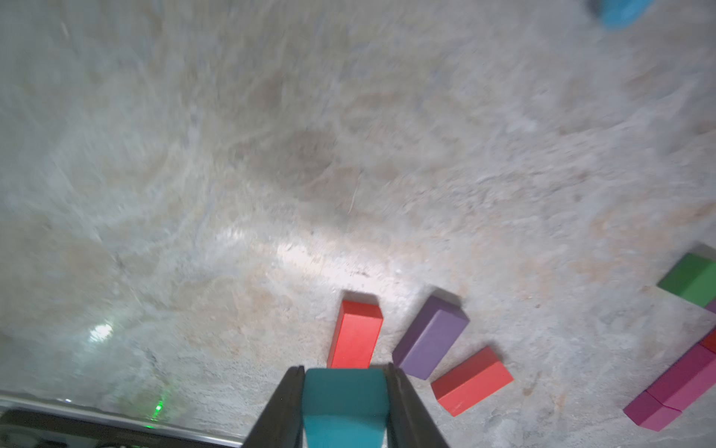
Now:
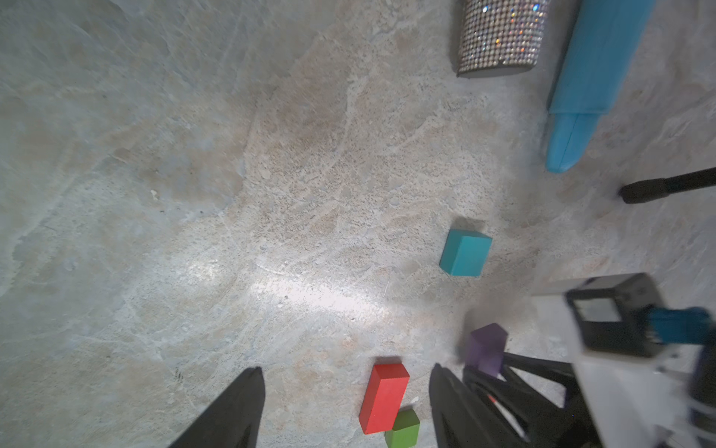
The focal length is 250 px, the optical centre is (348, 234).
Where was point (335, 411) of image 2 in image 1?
[298, 350]
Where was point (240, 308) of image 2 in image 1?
[176, 193]
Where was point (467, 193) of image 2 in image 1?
[472, 67]
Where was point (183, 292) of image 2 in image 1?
[112, 162]
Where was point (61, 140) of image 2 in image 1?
out of view
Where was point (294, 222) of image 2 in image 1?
[229, 86]
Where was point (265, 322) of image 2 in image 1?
[206, 217]
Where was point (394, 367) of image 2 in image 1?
[368, 308]
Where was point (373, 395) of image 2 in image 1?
[337, 336]
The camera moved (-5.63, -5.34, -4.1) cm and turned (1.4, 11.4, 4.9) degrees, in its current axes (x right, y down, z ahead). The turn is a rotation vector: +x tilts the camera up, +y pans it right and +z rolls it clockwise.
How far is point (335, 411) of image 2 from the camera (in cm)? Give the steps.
Same point in image 1: (298, 350)
Lens distortion: small, but non-square pixels can throw off triangulation
Depth ≈ 21.8 cm
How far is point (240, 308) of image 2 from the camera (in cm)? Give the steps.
Same point in image 1: (176, 193)
Lens distortion: small
Corrected for the turn = (176, 193) rotated by (-1.4, -11.4, -4.9) degrees = (87, 212)
Shift in x = 87 − 240 = -153 px
Pixels from centre = 87 − 348 = -261 px
Depth = (focal length × move right − pixels from centre × move ahead) ÷ shift = (250 × (-5.63) − (-261) × (-4.1)) ÷ (-153) = (-1407.5 − 1070.1) ÷ (-153) = -2477.6 ÷ (-153) = 16.2 cm
